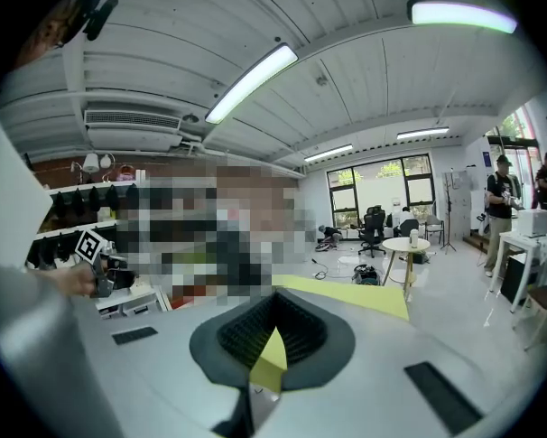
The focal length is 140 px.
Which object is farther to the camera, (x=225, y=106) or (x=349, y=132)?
(x=349, y=132)

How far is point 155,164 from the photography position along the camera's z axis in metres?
2.824

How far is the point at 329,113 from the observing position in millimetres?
3122

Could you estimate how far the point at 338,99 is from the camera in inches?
101.78

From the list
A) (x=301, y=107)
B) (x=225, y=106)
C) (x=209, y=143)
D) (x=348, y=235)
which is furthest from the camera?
(x=348, y=235)

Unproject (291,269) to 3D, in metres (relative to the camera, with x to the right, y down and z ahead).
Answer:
(0.574, 1.644, 4.389)

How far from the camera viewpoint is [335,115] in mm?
3199

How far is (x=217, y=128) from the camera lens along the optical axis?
2868 millimetres

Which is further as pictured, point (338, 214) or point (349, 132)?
point (338, 214)

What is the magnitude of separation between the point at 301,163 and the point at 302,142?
2.782m

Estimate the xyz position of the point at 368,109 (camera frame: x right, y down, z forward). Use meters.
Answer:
(2.603, -2.992, 2.831)

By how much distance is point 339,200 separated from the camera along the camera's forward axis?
7.600m

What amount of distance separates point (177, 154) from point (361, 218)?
27.551ft

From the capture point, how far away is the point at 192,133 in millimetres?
3168

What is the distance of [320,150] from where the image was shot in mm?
5841

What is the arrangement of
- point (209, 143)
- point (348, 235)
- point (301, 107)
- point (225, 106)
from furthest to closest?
point (348, 235) → point (209, 143) → point (301, 107) → point (225, 106)

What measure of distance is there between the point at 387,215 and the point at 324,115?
19.161 feet

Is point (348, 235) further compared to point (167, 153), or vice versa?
point (348, 235)

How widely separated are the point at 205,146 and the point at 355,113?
4.657m

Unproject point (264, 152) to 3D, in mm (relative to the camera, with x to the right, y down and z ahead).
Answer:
(-381, -2721, 5392)

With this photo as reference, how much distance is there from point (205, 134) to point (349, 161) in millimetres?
6773

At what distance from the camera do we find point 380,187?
6.161 meters

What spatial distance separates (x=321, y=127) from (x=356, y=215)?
514.9 cm
